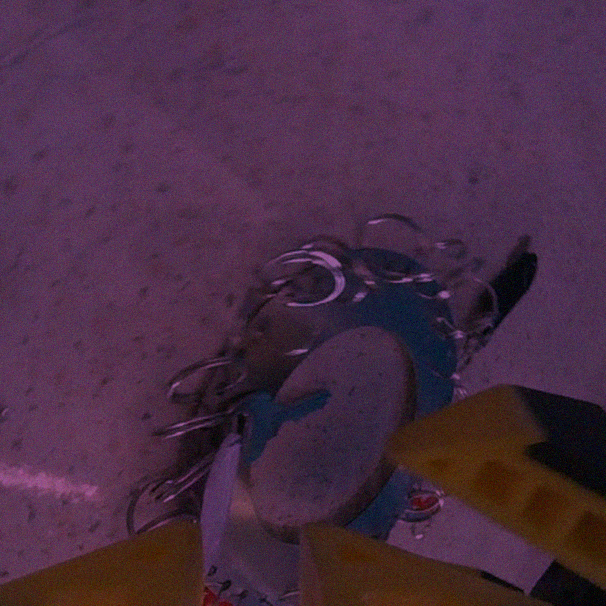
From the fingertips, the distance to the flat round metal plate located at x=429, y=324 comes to 15.5cm.
